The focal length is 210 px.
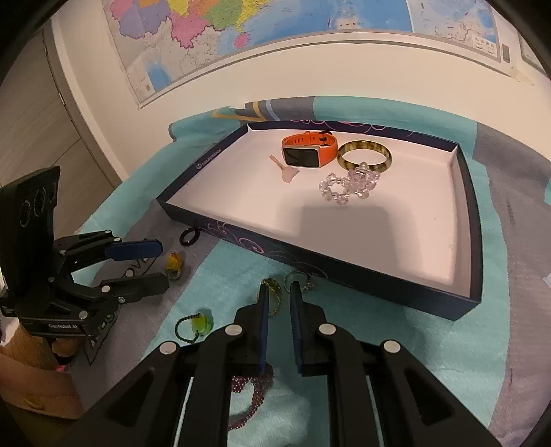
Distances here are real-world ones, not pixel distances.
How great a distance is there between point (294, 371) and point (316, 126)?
26.5 centimetres

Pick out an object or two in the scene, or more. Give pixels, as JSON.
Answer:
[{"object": "gold chain trinket", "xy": [272, 297]}, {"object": "purple beaded bracelet", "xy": [248, 388]}, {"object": "map", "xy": [206, 27]}, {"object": "blanket", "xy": [447, 343]}]

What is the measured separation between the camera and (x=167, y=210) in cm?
21.5

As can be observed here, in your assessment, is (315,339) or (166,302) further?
(166,302)

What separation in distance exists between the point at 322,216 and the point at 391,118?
202mm

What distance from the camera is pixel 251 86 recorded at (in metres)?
0.32

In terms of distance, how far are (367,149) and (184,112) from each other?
486mm

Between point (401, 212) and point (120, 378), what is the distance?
284 mm

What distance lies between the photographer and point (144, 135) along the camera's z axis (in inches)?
25.56

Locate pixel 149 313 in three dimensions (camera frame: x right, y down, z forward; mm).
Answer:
(-113, 67, 156)

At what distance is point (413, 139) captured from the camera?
18.2 centimetres

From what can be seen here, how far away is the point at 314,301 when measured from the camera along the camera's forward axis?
132 mm

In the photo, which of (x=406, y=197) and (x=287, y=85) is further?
(x=287, y=85)

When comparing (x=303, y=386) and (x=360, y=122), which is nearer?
(x=303, y=386)

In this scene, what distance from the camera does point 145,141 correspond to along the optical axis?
672 mm

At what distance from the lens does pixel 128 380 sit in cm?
4.4

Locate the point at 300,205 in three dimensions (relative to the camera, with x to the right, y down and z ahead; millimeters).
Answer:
(22, -30, 189)

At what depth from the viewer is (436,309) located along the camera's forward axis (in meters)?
0.09
